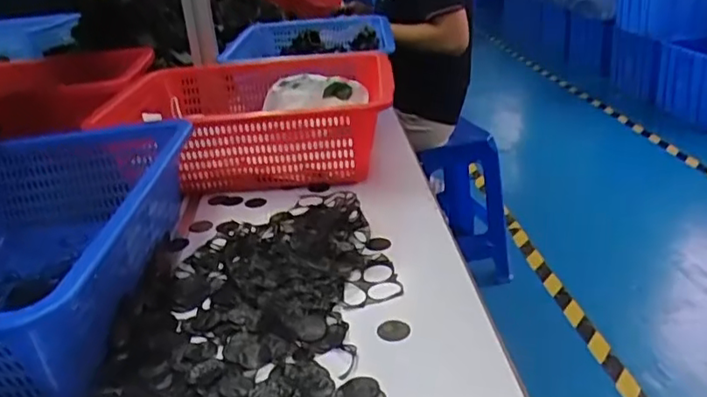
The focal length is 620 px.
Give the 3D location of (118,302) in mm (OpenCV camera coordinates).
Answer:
(-207, 92, 545)

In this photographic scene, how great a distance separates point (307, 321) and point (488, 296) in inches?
50.76

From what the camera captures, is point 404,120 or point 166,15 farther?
point 404,120

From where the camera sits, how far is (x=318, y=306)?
55.1cm

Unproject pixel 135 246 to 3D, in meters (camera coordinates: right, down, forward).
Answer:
(-0.209, 0.046, 0.593)

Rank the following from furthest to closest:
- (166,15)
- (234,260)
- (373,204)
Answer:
(166,15), (373,204), (234,260)

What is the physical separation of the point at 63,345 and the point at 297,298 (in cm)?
20.1

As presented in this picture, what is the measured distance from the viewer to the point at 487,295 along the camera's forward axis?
5.761ft

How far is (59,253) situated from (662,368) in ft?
4.54

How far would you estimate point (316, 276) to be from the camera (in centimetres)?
60.4

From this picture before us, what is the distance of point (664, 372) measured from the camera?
1479 mm

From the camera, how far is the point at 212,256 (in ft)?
2.16

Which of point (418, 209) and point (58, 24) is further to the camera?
point (58, 24)

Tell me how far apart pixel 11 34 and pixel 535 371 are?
1.46m

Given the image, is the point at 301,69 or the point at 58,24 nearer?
the point at 301,69

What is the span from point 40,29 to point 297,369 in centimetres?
129.3

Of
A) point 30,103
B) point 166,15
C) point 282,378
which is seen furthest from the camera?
point 166,15

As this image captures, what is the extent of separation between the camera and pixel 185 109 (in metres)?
0.99

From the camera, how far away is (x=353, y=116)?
2.393 feet

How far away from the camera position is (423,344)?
524 millimetres

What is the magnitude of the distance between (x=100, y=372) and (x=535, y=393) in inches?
44.68

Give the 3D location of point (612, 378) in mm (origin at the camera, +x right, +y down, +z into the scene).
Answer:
(611, 424, 1457)

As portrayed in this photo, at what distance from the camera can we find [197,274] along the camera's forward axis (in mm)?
627
